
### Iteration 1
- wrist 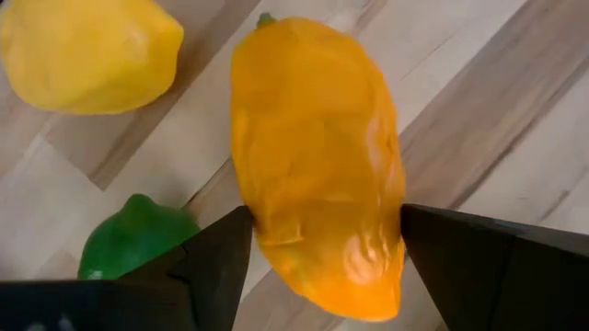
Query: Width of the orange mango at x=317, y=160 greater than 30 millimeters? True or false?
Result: true

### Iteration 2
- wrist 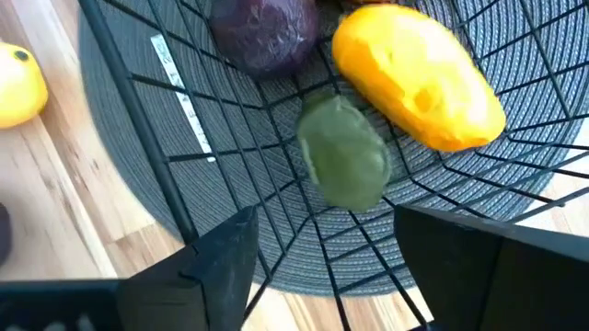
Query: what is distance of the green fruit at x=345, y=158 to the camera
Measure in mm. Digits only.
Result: 174
